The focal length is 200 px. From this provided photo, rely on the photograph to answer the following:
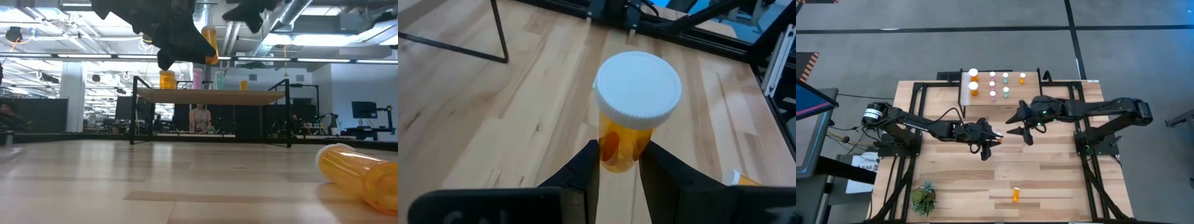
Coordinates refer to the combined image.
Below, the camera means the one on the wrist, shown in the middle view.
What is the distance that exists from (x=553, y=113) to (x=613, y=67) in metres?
0.26

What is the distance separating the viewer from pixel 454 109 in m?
0.28

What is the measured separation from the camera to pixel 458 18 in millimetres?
399

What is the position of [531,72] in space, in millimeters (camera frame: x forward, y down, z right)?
(349, -72, -117)

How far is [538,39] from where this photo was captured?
1.339 feet

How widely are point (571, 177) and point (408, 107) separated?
0.32 metres

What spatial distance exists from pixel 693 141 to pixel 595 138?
0.16 m

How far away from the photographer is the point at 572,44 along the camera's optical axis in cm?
41.7

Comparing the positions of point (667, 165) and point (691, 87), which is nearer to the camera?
point (667, 165)

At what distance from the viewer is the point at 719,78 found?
17.37 inches

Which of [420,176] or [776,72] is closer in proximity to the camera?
[420,176]

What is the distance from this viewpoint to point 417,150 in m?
0.24

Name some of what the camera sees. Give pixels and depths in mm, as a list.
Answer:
- orange medicine bottle (619, 144): 77 mm
- white cap (638, 86): 59 mm

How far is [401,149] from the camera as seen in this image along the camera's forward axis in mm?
237

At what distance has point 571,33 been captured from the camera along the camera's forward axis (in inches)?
17.29

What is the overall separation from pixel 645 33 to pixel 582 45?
6.63 inches

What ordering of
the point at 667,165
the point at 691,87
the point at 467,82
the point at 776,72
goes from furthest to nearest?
the point at 776,72 → the point at 691,87 → the point at 467,82 → the point at 667,165

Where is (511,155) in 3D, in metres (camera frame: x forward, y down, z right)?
(0.256, 0.053, -0.113)
